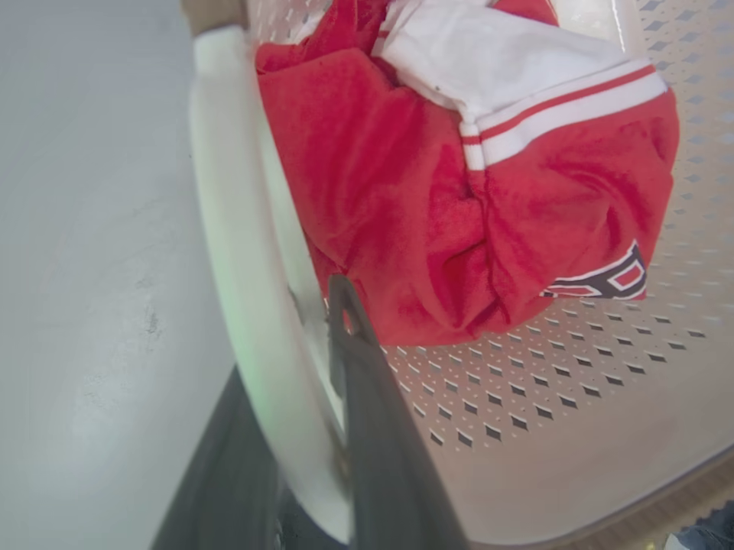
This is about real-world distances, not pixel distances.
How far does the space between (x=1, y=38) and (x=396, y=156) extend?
0.32 metres

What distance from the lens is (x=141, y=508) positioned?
36.3 centimetres

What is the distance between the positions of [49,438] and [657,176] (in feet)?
1.65

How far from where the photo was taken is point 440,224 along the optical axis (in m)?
0.17

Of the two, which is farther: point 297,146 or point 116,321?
point 116,321

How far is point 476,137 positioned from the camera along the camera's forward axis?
0.17m

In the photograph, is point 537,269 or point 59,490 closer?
point 537,269

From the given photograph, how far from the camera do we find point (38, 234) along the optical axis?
0.27 metres

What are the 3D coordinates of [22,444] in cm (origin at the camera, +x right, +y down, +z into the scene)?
(-32.8, 16.4, 31.7)

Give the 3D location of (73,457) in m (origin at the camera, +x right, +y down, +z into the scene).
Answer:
(-0.288, 0.182, 0.336)

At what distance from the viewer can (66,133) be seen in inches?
10.01

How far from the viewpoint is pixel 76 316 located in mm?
302

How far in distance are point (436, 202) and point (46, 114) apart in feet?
0.98

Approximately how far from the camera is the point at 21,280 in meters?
0.28

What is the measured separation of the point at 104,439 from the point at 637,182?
0.46 metres

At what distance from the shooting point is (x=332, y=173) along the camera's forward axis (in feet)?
0.58

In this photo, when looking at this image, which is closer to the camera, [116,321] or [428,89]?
[428,89]

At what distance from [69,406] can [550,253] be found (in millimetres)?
412

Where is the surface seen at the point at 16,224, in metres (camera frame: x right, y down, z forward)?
(-0.281, -0.040, 0.264)

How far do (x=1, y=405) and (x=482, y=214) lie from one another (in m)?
0.43

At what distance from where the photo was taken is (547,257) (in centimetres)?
18.1
